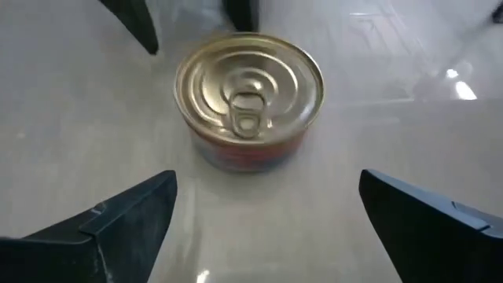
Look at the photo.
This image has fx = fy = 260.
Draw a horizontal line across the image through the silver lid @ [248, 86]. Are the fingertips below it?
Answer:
Yes.
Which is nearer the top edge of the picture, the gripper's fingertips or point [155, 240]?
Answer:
The gripper's fingertips are closer to the top edge than point [155, 240].
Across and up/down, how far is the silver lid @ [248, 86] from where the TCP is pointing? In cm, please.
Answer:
Slide 1.2 cm left and 3.5 cm up.
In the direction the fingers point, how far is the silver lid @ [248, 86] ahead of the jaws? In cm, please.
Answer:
Something like 5.2 cm.
